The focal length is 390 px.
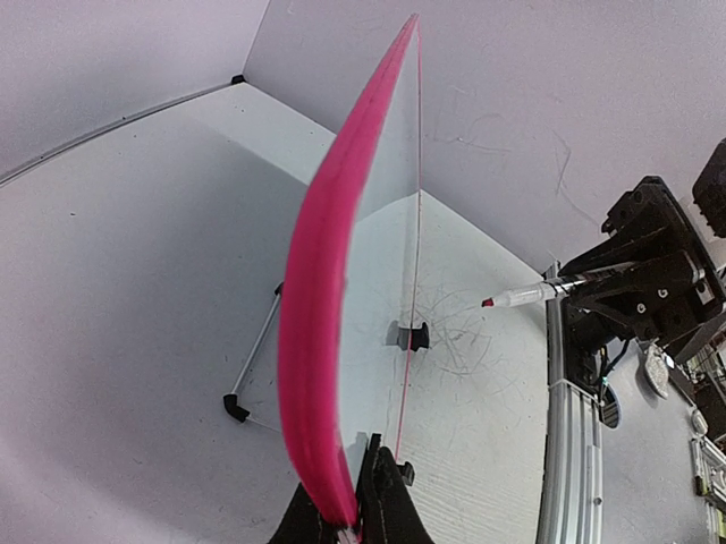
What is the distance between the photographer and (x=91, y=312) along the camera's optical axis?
0.933 feet

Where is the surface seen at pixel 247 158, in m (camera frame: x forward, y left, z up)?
(0.532, 0.153, 0.155)

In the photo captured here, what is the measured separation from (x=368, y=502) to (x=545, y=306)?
0.655 meters

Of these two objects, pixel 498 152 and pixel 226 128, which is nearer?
pixel 226 128

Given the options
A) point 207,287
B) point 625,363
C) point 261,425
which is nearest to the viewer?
point 261,425

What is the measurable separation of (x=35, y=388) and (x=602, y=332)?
707 millimetres

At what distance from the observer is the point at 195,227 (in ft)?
1.329

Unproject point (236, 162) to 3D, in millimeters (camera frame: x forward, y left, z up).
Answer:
(512, 164, 144)

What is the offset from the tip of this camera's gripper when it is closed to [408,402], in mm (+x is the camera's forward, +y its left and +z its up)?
(282, -56, -89)

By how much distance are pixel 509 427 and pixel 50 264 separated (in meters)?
0.526

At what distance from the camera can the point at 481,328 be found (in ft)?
1.663

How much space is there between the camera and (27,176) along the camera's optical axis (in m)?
0.331

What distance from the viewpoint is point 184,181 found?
1.457 feet

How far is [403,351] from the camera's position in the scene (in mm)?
420

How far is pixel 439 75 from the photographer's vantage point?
0.609 meters

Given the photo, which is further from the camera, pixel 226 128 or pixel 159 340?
pixel 226 128

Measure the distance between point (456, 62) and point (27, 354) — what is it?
0.707 m

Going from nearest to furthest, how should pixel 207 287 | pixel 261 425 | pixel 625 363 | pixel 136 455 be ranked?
1. pixel 136 455
2. pixel 261 425
3. pixel 207 287
4. pixel 625 363

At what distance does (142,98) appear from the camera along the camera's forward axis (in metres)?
0.502

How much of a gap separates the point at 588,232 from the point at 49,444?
841mm

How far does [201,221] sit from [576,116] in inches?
24.15

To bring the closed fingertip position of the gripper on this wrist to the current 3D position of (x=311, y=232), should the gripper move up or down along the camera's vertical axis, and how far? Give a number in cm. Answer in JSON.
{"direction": "up", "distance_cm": 5.6}

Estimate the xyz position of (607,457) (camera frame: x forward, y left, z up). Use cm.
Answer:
(43.3, -37.1, -28.1)

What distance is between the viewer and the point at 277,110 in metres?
0.667

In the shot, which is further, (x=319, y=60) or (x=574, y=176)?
(x=319, y=60)

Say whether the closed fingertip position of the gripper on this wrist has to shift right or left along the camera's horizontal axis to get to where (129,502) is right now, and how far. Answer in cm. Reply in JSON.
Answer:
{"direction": "left", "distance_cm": 15.9}

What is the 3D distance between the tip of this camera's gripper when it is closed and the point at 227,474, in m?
0.217
